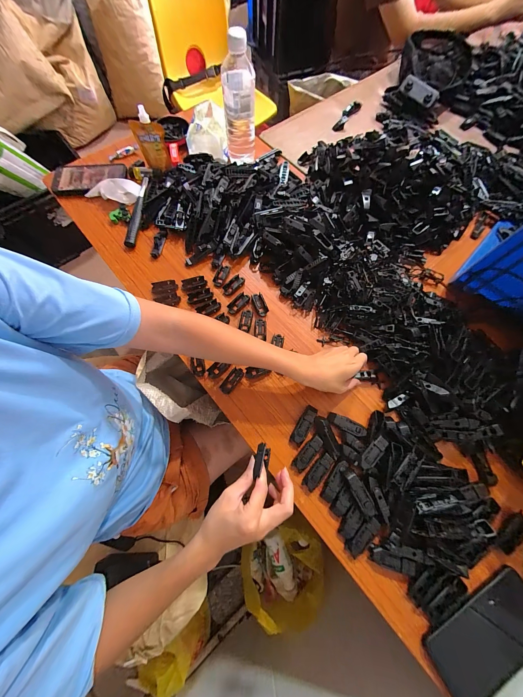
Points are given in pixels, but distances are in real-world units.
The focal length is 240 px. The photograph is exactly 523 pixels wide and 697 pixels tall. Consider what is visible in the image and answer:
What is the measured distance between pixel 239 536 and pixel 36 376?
26.7 centimetres

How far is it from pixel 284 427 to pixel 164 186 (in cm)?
57.8

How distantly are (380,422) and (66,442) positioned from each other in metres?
0.422

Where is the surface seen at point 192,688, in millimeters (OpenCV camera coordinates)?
(-194, 956, 682)

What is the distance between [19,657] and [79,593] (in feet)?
0.289

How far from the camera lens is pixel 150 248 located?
528mm

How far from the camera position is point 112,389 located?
1.102 ft

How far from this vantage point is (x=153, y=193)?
21.31 inches

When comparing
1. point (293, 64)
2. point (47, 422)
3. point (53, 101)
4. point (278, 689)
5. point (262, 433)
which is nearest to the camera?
point (47, 422)

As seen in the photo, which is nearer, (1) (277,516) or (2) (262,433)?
(1) (277,516)

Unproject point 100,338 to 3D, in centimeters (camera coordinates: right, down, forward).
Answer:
(-17.6, -1.1, 26.6)

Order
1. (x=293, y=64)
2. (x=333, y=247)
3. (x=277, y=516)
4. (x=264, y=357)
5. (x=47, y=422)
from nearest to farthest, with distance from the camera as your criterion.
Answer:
1. (x=47, y=422)
2. (x=277, y=516)
3. (x=264, y=357)
4. (x=333, y=247)
5. (x=293, y=64)

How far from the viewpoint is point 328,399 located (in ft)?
1.390

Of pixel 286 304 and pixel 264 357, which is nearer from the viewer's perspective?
pixel 264 357

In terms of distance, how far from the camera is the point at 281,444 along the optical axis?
0.395 m

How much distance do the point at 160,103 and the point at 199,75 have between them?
74.2cm

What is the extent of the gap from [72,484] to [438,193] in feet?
2.553

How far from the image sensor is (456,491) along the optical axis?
1.127ft

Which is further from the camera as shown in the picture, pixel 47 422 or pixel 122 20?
pixel 122 20

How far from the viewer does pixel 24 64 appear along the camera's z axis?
2.940 feet

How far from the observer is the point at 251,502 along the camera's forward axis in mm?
291

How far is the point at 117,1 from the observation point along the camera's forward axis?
50.10 inches

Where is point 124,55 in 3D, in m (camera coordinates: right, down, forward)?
(-0.769, -1.646, 1.361)
